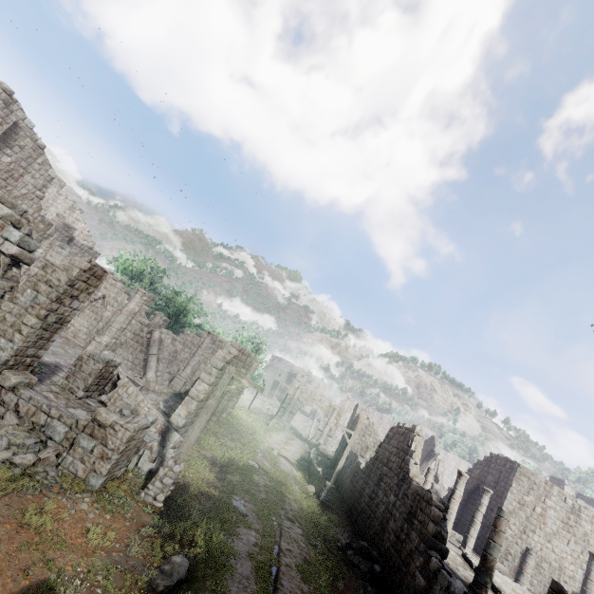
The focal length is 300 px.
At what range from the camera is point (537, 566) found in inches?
805

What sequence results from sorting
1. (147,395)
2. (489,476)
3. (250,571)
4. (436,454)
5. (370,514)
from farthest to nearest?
(436,454), (489,476), (147,395), (370,514), (250,571)

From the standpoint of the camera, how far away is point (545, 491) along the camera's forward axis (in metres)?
21.8

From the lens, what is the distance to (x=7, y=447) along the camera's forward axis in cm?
805

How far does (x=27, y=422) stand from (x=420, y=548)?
14.5 meters

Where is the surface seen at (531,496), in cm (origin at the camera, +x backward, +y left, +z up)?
(-2164, -1678, -1432)

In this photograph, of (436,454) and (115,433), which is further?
(436,454)

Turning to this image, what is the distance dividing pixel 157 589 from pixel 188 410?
941 centimetres

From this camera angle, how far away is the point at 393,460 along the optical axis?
18.1m

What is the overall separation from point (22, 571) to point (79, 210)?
35.7 meters

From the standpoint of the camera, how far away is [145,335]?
79.3 ft

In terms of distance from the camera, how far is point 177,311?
33040 mm

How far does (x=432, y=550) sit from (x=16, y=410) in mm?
15048

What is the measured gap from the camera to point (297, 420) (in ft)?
170

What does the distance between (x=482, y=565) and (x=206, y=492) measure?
11612 millimetres

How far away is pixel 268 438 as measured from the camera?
2691 cm

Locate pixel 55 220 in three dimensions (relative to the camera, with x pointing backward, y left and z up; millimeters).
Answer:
(-25862, 20581, 6462)

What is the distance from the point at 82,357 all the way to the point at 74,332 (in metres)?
12.5

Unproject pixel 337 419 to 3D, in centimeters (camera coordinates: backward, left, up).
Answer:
(-4035, -537, -1645)

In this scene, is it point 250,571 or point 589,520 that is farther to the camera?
point 589,520

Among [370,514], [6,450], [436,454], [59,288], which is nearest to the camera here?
[6,450]

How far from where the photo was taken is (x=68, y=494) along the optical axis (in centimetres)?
791

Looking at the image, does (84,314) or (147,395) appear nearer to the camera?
(147,395)
